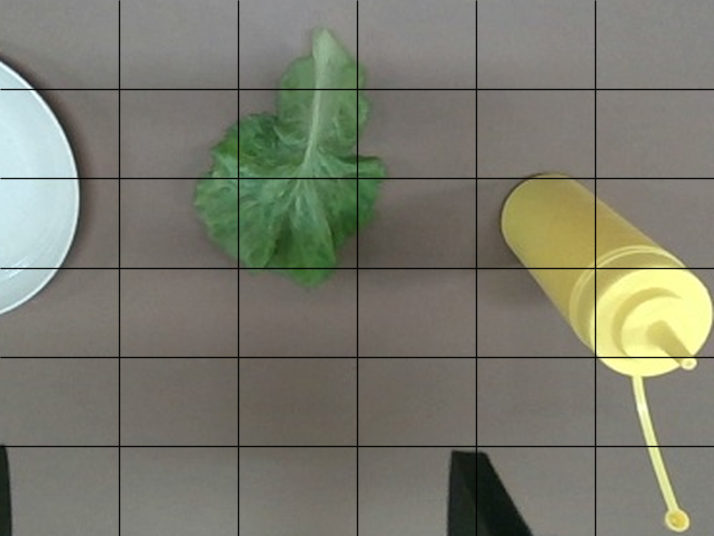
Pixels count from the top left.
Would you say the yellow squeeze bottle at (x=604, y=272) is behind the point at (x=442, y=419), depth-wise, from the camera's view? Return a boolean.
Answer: false
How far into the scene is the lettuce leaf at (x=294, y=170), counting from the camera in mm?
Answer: around 490 mm
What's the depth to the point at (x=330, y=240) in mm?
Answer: around 510 mm
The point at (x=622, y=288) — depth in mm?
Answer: around 373 mm
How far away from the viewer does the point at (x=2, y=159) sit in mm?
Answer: around 483 mm
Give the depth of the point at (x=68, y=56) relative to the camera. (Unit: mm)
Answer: around 466 mm
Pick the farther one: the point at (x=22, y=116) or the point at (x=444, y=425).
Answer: the point at (x=444, y=425)
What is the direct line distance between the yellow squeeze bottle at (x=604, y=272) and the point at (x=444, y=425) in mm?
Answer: around 248 mm
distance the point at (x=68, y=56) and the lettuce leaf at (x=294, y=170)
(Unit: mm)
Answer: around 167 mm
